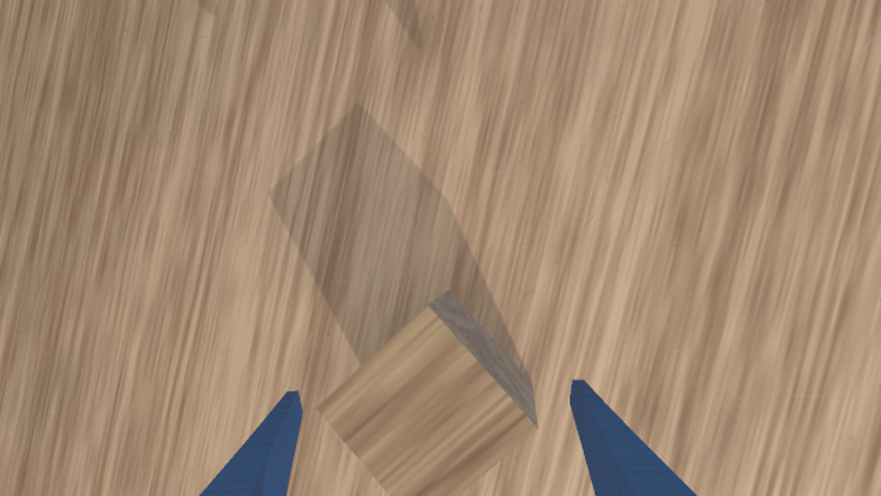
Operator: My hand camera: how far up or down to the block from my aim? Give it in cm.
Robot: Should be 2.7 cm down.
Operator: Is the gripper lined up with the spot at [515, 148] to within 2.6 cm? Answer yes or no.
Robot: no
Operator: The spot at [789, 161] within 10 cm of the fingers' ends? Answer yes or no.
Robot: no
